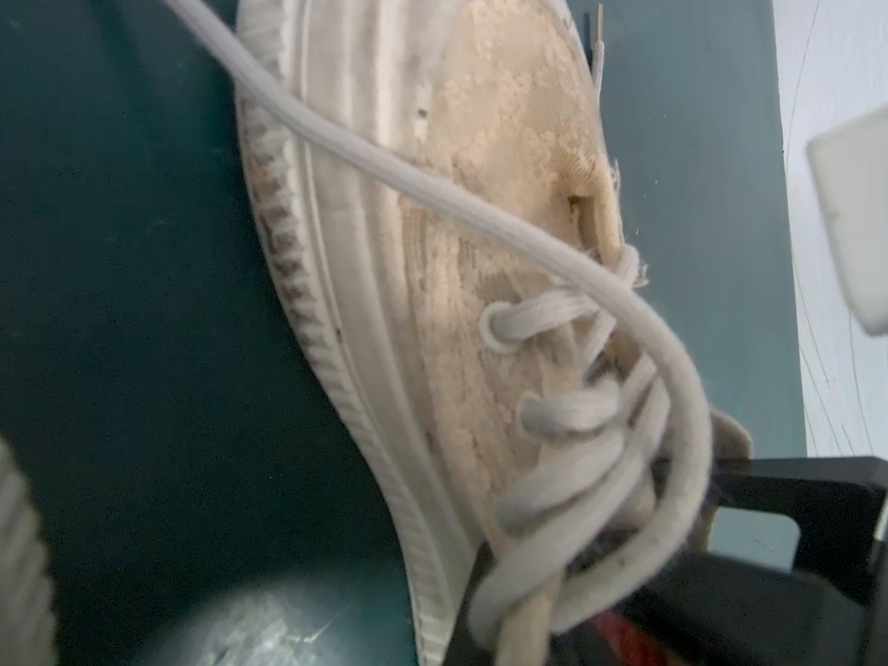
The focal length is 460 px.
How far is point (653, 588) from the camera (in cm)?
9.8
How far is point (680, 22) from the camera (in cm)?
28.0
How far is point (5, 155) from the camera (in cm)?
7.3
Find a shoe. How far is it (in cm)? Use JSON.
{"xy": [408, 64], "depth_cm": 8.3}
